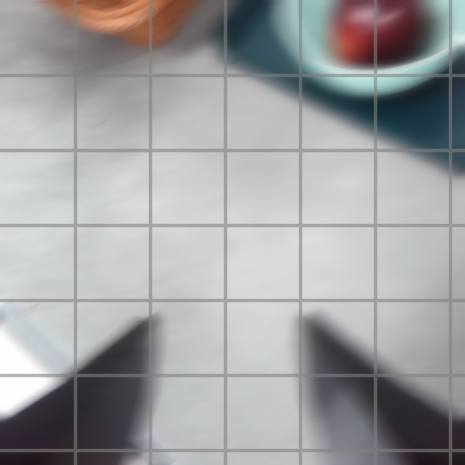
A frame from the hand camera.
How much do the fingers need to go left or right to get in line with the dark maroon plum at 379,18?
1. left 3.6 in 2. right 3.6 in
2
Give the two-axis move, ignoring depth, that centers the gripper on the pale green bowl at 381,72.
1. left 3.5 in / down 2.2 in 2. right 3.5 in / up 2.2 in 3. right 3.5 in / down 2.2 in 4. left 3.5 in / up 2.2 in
2
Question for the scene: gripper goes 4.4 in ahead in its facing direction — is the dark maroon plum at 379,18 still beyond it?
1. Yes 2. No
1
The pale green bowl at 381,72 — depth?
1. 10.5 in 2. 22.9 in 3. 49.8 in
1
